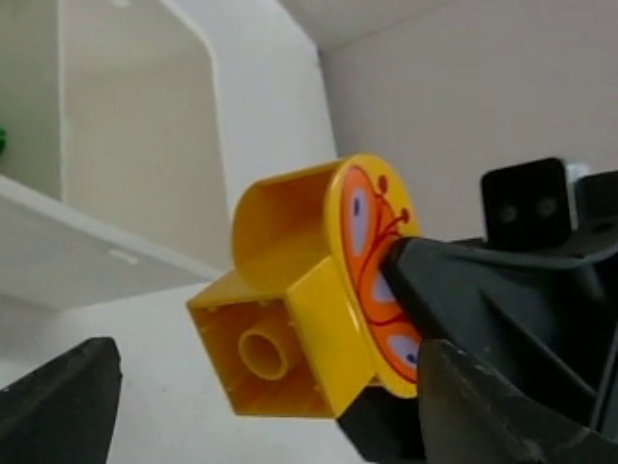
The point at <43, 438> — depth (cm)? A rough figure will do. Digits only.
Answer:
10
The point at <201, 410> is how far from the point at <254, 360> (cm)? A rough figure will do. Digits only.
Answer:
30
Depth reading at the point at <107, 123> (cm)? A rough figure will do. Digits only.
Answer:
39
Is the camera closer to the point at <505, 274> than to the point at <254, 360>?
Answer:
No.
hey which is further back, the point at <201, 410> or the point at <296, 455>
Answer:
point at <296, 455>
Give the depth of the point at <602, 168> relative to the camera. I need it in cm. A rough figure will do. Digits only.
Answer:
78
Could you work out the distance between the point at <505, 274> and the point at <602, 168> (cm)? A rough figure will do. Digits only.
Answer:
63
